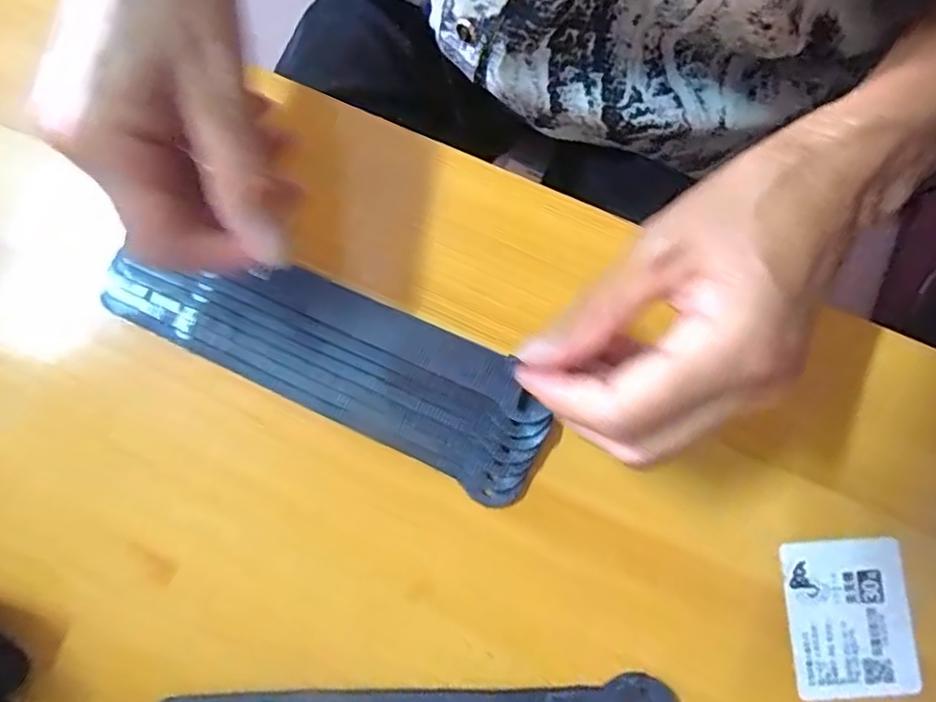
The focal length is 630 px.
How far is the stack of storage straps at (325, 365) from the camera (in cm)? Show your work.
Edge pixels: (119, 251), (536, 465)
Real span: about 20.2 cm
Span in pixels = sqrt((536 - 119)^2 + (465 - 251)^2) = 469 px
Distance = focal length * real span / span in pixels = 630 * 20.2 / 469 = 27.1 cm
